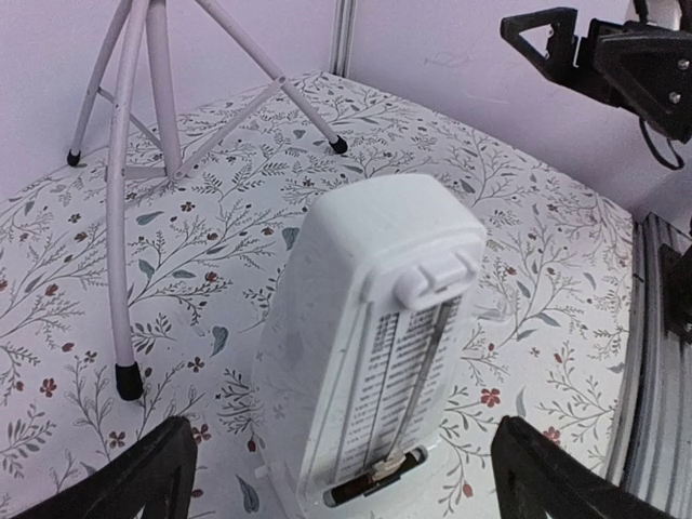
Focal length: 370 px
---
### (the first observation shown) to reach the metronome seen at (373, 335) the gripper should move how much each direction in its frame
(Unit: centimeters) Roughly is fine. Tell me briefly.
The move is 1 cm right, 3 cm up and 1 cm forward.

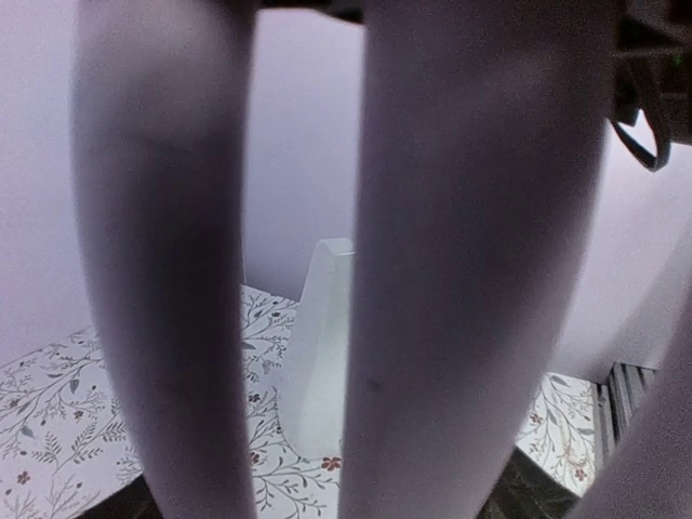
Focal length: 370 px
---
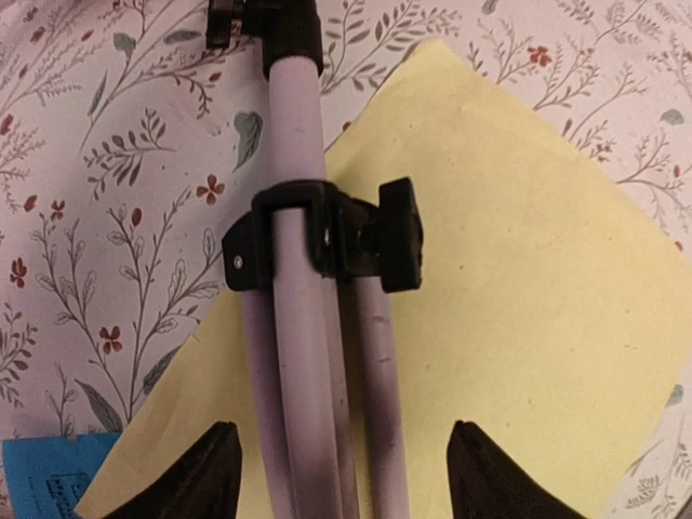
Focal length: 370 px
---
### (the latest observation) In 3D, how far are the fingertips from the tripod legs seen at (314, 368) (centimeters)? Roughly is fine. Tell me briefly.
2 cm in a straight line.

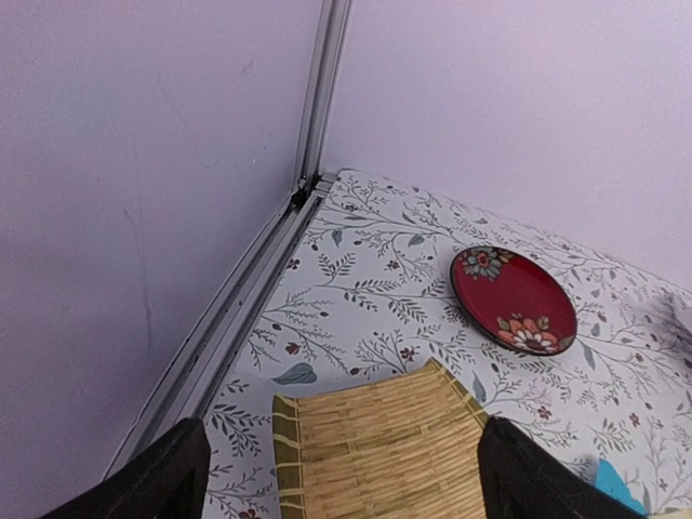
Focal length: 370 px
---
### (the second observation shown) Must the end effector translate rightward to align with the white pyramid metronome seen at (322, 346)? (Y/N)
N

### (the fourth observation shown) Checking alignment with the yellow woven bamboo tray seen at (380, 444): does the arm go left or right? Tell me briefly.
Looks like right.

